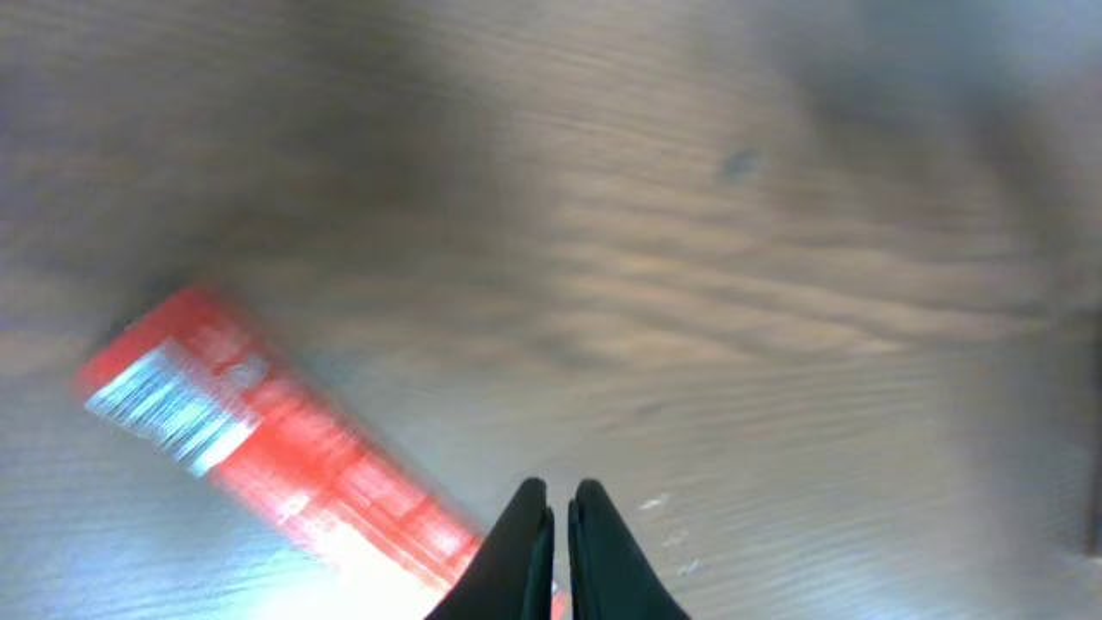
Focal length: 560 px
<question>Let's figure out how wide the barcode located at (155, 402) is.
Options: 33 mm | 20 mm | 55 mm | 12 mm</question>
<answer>33 mm</answer>
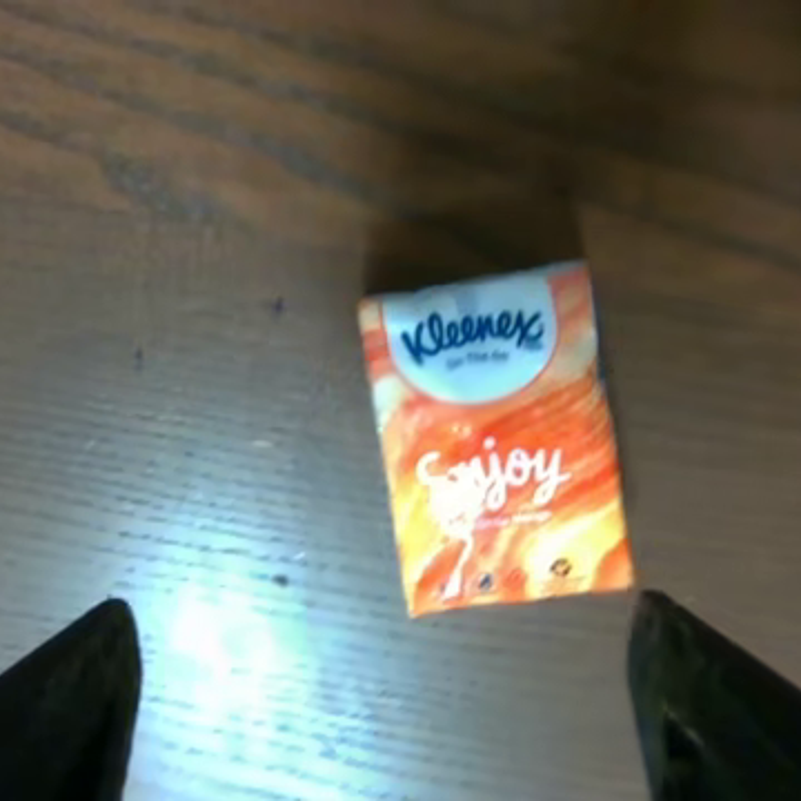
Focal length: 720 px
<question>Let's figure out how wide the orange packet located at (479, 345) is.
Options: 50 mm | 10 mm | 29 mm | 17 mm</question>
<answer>50 mm</answer>
